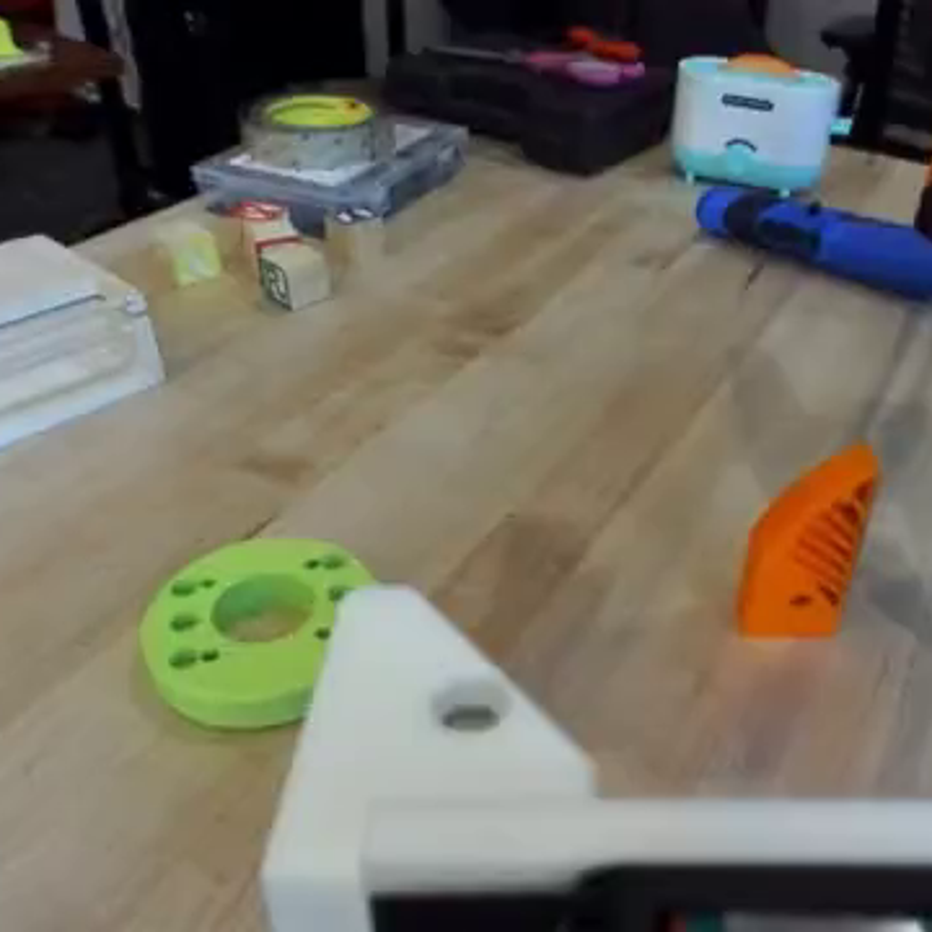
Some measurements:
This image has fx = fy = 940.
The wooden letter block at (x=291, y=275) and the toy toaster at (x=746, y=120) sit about 40.1 centimetres from each other.
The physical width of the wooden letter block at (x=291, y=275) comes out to 4.3 centimetres.
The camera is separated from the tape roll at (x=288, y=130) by 68.4 centimetres.
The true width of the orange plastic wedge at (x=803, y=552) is 4.1 centimetres.
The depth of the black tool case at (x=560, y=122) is 79.1 centimetres.
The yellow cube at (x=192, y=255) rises 3.0 centimetres from the tabletop.
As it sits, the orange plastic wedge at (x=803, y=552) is 8.3 centimetres tall.
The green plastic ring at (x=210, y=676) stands 2.0 centimetres high.
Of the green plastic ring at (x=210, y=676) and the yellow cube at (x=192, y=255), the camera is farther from the yellow cube.
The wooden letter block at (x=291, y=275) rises 3.1 centimetres from the tabletop.
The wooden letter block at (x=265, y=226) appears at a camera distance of 61.8 centimetres.
